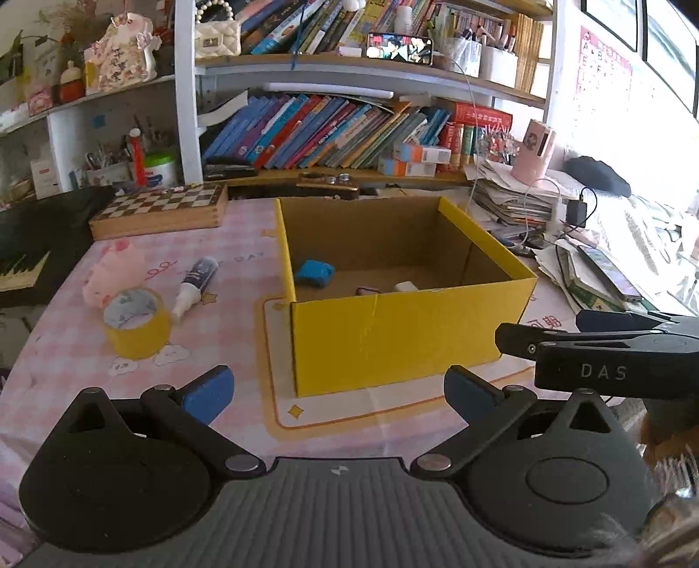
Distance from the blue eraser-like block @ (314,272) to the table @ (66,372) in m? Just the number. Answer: 0.353
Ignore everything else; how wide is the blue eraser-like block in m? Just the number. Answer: 0.047
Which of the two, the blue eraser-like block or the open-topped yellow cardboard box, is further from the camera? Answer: blue eraser-like block
